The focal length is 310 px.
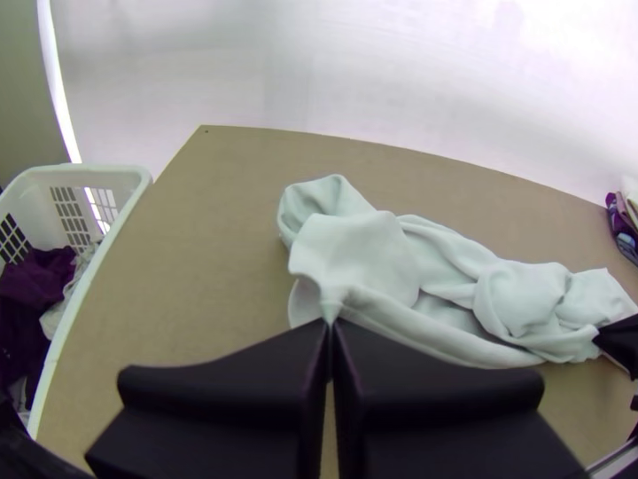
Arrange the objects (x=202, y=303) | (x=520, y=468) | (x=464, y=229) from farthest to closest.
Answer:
(x=464, y=229), (x=202, y=303), (x=520, y=468)

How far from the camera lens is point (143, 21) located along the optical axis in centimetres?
37.8

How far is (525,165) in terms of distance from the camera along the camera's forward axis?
54.2cm

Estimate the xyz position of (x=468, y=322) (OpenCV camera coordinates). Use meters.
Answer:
(0.138, 0.076, 0.251)

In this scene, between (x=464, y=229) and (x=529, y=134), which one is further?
(x=529, y=134)

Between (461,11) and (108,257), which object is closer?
(108,257)

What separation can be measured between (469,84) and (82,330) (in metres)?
0.663

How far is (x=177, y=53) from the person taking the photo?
0.434 meters

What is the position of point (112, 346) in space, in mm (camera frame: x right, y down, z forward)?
(-198, 100, 230)

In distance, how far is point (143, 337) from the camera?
0.797 ft

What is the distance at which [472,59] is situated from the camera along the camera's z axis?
413mm

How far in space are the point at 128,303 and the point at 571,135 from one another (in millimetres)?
826

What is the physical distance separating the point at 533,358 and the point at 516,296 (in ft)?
0.247

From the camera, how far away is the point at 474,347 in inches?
7.93

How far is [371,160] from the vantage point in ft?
1.543

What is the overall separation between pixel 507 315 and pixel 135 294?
1.189 feet

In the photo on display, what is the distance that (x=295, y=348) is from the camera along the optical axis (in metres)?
0.069

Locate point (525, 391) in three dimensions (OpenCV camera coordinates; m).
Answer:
(0.032, 0.024, 0.036)

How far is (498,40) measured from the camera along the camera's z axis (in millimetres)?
376

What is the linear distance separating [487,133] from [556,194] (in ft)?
0.678

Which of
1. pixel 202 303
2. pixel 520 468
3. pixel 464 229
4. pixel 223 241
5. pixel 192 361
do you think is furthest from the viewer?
pixel 464 229

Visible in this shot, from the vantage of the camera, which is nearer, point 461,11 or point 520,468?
point 520,468

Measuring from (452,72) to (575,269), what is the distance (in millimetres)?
389
